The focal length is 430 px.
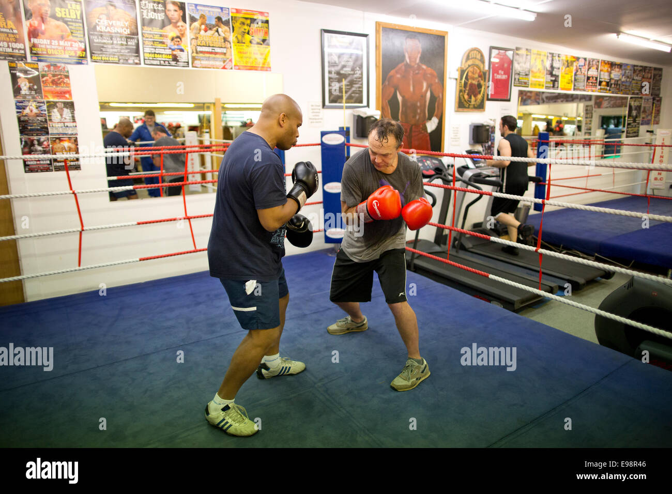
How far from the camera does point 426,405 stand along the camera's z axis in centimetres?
184

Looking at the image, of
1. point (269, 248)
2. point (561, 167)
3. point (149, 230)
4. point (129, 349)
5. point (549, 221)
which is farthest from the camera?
point (561, 167)

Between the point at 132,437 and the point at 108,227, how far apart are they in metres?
1.95

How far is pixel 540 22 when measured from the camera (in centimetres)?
512

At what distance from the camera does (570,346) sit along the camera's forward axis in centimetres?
232

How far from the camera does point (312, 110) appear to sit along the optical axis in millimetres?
4320

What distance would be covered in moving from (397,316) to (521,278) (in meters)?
2.11

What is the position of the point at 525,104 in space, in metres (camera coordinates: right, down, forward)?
(2.81, -2.12, 6.32)

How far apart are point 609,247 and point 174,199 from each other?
14.5 ft

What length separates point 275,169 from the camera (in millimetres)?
1500

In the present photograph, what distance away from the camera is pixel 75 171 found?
3.28 m

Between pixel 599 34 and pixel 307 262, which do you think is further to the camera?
pixel 599 34

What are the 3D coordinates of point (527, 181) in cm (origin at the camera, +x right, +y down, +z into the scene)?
(202, -69, 452)

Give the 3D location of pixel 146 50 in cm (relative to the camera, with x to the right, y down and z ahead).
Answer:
(-151, -156, 338)

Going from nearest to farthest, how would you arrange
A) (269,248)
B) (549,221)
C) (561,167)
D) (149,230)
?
1. (269,248)
2. (149,230)
3. (549,221)
4. (561,167)

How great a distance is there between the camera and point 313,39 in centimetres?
418

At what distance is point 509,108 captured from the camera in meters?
6.02

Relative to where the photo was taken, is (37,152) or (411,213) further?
(37,152)

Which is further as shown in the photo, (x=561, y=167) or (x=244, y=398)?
(x=561, y=167)

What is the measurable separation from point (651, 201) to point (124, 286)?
8.19 metres

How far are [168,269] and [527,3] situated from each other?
14.5 ft

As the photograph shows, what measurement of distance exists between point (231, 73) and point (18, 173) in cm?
185

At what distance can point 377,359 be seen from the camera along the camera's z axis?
88.0 inches
